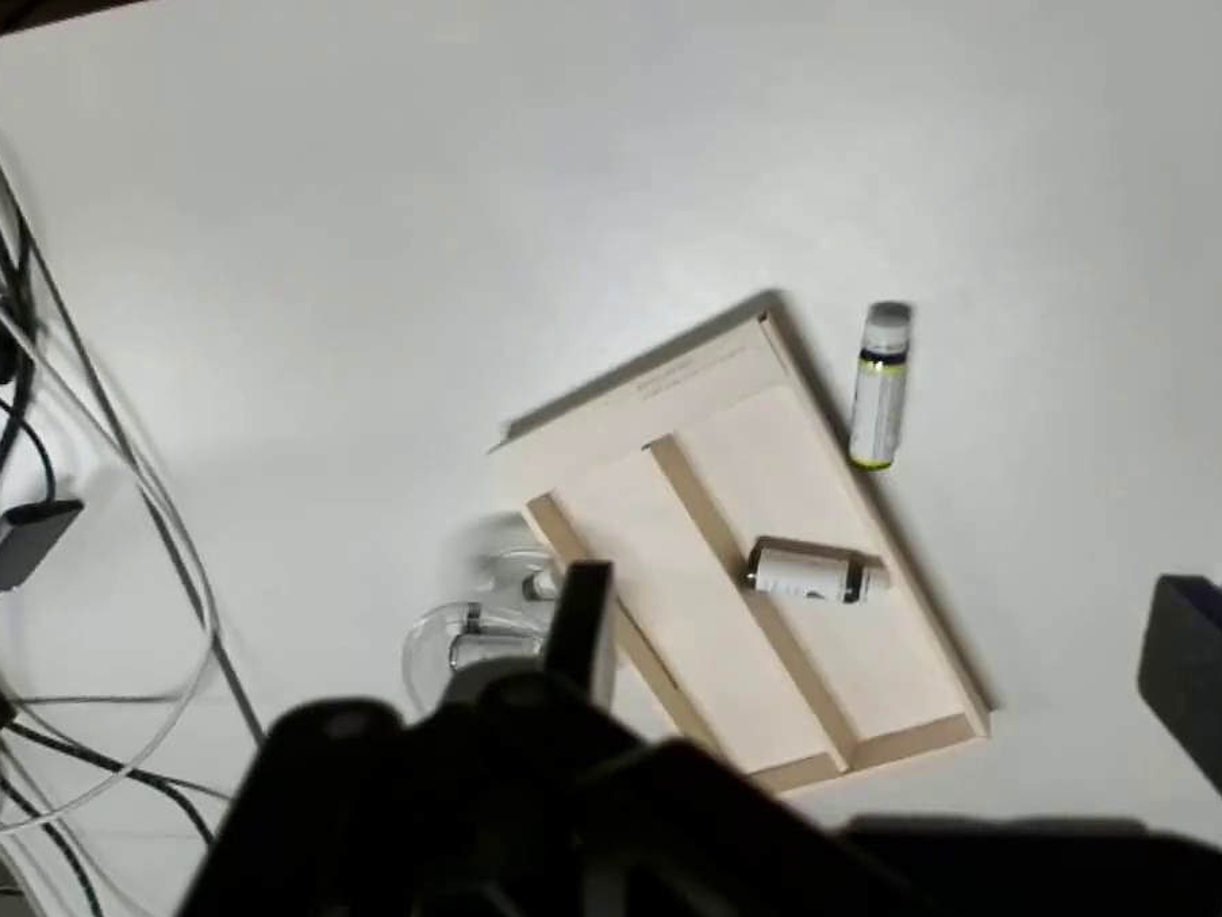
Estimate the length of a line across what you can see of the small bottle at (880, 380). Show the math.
True span ≈ 8.9 cm
Opposite edges: (869, 468), (891, 302)
Apparent span = √((891 − 869)² + (468 − 302)²) = 167 px
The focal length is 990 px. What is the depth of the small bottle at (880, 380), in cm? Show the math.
Depth = focal length × true span ÷ apparent span = 990 × 8.9 ÷ 167 = 52.8 cm
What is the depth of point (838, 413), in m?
0.538
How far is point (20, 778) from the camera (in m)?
0.829
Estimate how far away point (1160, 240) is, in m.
0.463
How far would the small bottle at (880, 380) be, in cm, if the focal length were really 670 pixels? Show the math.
Depth = focal length × true span ÷ apparent span = 670 × 8.9 ÷ 167 = 35.7 cm
